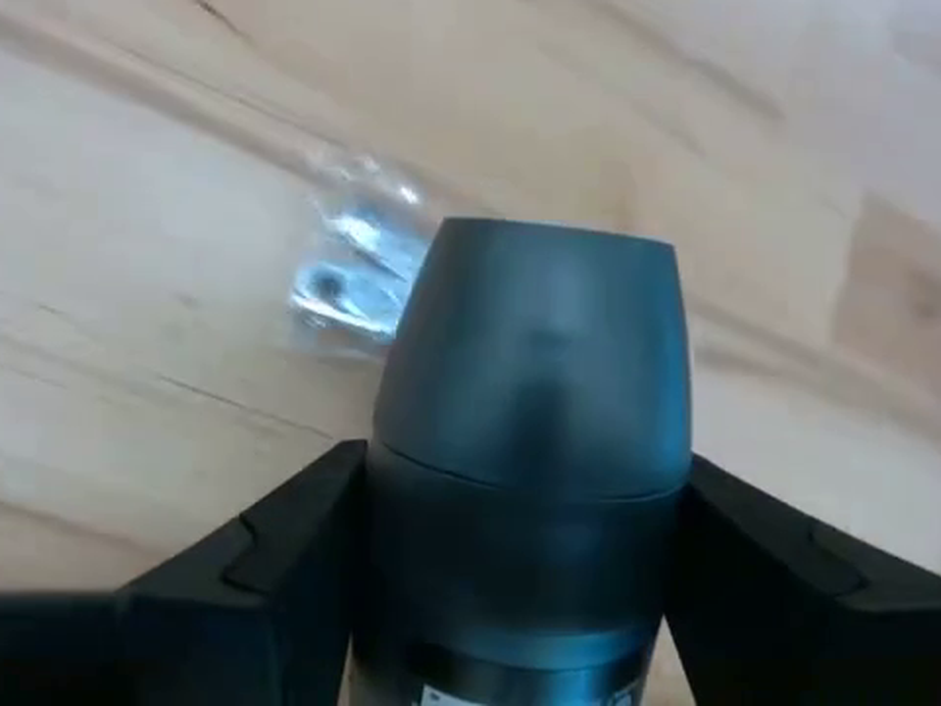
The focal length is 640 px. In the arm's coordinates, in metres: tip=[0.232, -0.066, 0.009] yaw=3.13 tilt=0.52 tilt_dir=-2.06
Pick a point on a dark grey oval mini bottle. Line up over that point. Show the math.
Dark grey oval mini bottle: pixel (532, 393)
Going straight down, the gripper lands at: (506, 464)
Error right in the image ≈ -0.010 m (as if seen from straight overhead; perspective puts the point's pixel right of the landing spot)
Error up in the image ≈ 0.011 m
Image right, in the arm's axes = (cos(yaw), sin(yaw)) = (cos(3.13), sin(3.13)) = (-1.000, 0.012)
Image up, in the arm's axes = (-sin(yaw), cos(yaw)) = (-0.012, -1.000)
Move = error right × image right + error up × image up = -0.010 × (-1.000, 0.012) + 0.011 × (-0.012, -1.000) = (0.010, -0.011) m
Target = tip + move = (0.232, -0.066) + (0.010, -0.011) = (0.242, -0.077) m
Distance to move = √(0.010² + (-0.011)²) = 0.015 m
Already lined up (within 0.02 m)? 0.015 < 0.02, so yes
